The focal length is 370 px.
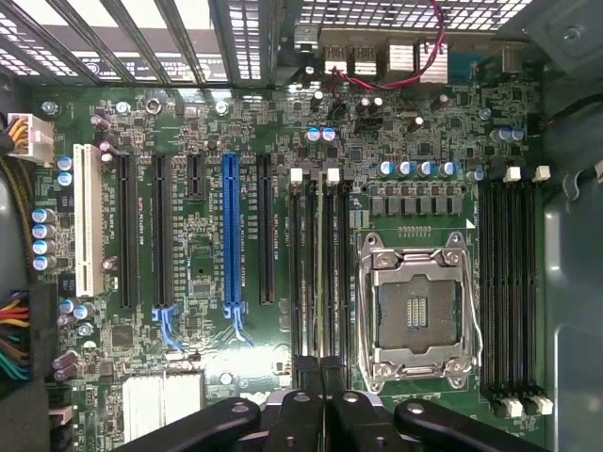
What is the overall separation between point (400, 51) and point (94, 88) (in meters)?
0.182

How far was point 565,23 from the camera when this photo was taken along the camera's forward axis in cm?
17.7

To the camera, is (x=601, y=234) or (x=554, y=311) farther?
(x=554, y=311)

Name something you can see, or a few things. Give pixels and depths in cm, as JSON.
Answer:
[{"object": "empty CPU socket", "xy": [415, 300], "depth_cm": 23.8}, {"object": "big green motherboard", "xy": [202, 272], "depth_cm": 22.8}, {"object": "ram", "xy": [319, 272], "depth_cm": 23.0}]

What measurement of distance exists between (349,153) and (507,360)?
17.3 cm

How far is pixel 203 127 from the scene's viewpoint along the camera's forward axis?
8.97 inches

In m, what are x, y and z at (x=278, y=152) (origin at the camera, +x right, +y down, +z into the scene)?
(-0.014, -0.049, 0.232)

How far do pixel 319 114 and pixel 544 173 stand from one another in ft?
0.476

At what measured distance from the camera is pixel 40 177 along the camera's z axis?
218 mm

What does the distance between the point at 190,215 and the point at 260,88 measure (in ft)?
0.297

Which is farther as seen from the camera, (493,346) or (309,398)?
(493,346)

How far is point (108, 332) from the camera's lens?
0.730 feet

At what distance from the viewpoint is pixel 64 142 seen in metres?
0.220

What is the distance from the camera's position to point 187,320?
0.227m

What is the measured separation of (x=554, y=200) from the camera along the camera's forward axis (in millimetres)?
243

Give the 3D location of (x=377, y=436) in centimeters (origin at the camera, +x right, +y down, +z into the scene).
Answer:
(1.7, 4.5, 8.0)

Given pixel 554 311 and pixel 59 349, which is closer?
pixel 59 349

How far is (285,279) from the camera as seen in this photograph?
0.763ft
